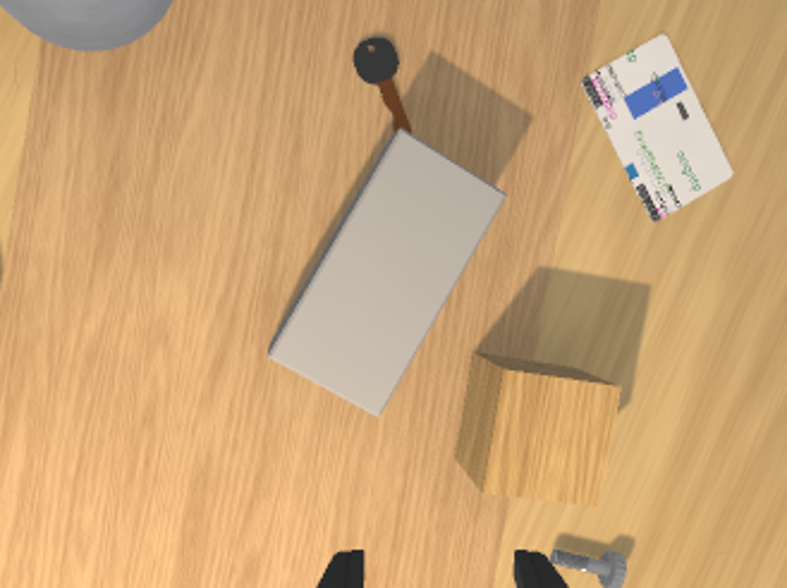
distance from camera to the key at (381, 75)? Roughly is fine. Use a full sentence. Judging by eye, the key at (381, 75) is 372 mm from the camera.
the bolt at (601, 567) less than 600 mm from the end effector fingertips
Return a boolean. true
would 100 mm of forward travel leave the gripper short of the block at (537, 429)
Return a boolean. true
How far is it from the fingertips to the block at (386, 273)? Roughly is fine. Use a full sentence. The gap from the gripper tips to the block at (386, 273) is around 213 mm.
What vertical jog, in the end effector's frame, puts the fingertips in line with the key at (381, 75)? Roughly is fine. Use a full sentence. From the hand camera's perspective, the key at (381, 75) is offset from the gripper centerline by 80 mm up.
